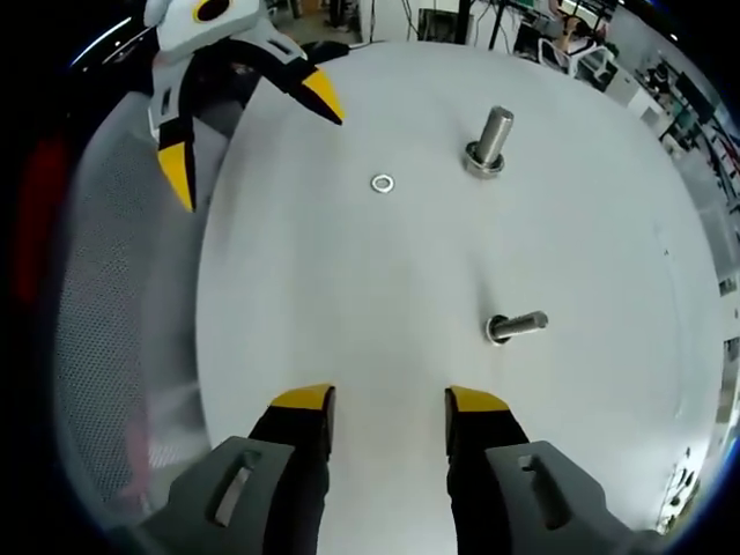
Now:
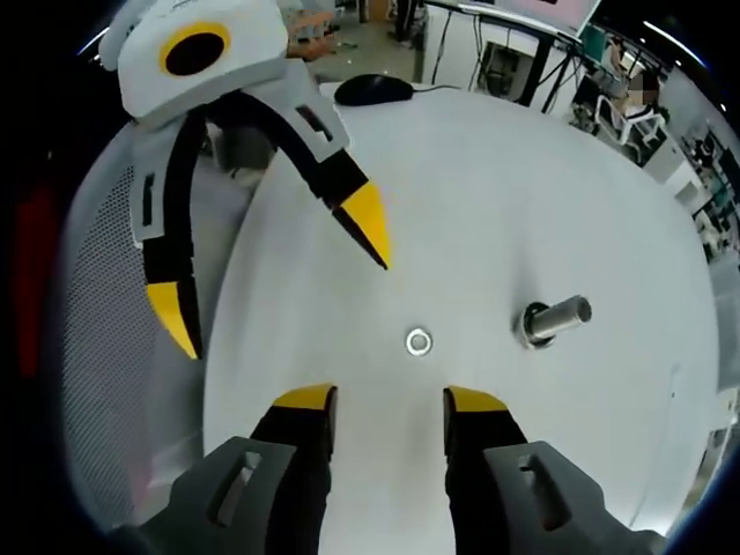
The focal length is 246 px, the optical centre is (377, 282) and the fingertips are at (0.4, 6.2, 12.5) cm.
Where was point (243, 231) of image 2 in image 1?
[223, 170]
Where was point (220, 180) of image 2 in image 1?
[206, 129]
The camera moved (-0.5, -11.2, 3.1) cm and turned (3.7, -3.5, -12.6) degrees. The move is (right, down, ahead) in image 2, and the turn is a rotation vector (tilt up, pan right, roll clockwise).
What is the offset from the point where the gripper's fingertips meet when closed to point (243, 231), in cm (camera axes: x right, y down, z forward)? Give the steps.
In image 1: (223, 170)
Lens distortion: too large to triangulate
Estimated depth: about 20.7 cm
Right of the camera: about -12.8 cm
Down from the camera: about -4.9 cm
From the fingertips = (right, down, depth) - fingertips = (-12.8, -4.9, 20.7) - (0.4, 6.2, 12.5) = (-13.2, -11.1, 8.2) cm
Between the fingers? no
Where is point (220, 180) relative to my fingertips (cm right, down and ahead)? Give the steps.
In image 1: (206, 129)
Lens distortion: too large to triangulate
Estimated depth: about 19.0 cm
Right of the camera: about -15.4 cm
Down from the camera: about -9.9 cm
From the fingertips = (right, down, depth) - fingertips = (-15.4, -9.9, 19.0) - (0.4, 6.2, 12.5) = (-15.8, -16.1, 6.5) cm
Between the fingers? no
